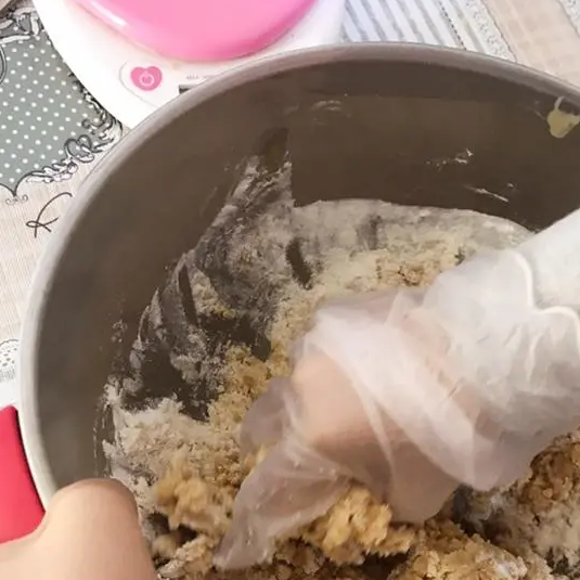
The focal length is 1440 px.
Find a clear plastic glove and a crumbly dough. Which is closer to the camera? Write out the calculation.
Clear plastic glove: at (415, 400), depth ~ 54.9 cm
Crumbly dough: at (353, 552), depth ~ 62.0 cm
Depths: 54.9 < 62.0
Closer: clear plastic glove
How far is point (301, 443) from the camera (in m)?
0.577
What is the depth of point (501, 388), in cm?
54.2
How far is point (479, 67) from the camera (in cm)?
60.8
